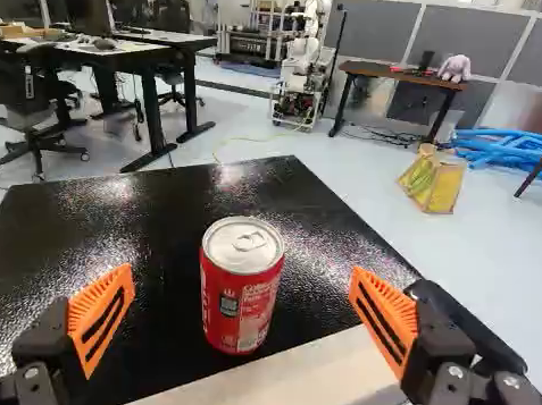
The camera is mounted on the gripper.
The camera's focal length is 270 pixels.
How wide does the red can measure, in centimetres?
Answer:
Approx. 5.1 cm.
What's the z-distance of the red can from the camera, in centimetres?
Answer:
Approx. 17.7 cm.
The yellow bag located at [431, 180] — depth, in centimetres?
Answer:
Approx. 180.9 cm.
